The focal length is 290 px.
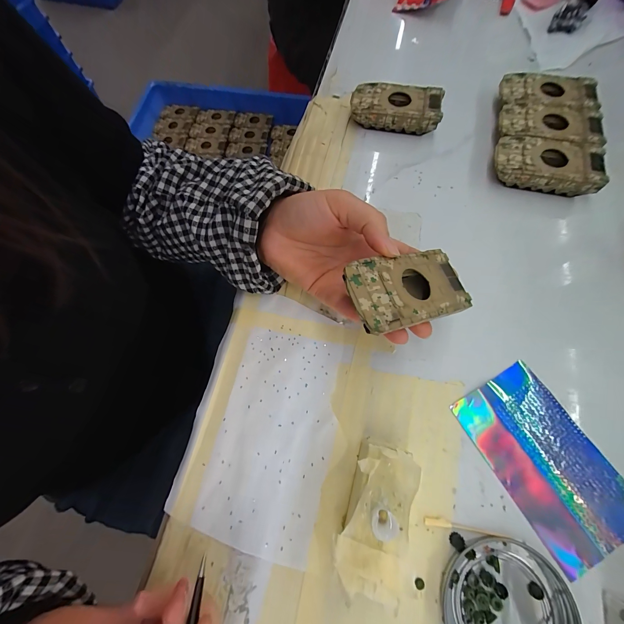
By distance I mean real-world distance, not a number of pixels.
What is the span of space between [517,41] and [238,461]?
0.641 m

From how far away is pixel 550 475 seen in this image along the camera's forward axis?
0.683ft

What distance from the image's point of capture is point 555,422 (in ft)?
0.729

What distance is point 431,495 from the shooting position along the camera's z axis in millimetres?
208

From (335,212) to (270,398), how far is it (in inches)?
5.92

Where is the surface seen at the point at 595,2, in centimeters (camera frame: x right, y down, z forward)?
(38.1, -41.6, 39.3)

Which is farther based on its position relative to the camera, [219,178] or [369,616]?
[219,178]

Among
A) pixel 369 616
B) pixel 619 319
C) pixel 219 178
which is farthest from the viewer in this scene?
pixel 619 319

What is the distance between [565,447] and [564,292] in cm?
16.7

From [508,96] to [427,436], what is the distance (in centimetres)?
36.9

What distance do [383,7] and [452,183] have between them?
32.3 cm

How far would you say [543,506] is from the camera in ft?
0.667

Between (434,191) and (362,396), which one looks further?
(434,191)

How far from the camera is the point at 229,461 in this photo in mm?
219

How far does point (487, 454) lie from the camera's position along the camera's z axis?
8.56 inches

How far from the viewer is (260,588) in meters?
0.193

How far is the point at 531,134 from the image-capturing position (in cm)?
29.6

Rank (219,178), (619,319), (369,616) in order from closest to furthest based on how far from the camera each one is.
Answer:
(369,616), (219,178), (619,319)

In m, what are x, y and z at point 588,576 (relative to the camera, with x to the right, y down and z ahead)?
(0.179, 0.172, 0.190)

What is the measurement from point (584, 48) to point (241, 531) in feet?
2.106

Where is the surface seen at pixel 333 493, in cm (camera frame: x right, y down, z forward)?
(1.5, 12.9, 20.8)

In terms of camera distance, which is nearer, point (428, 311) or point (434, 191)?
point (428, 311)

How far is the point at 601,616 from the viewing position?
184 mm
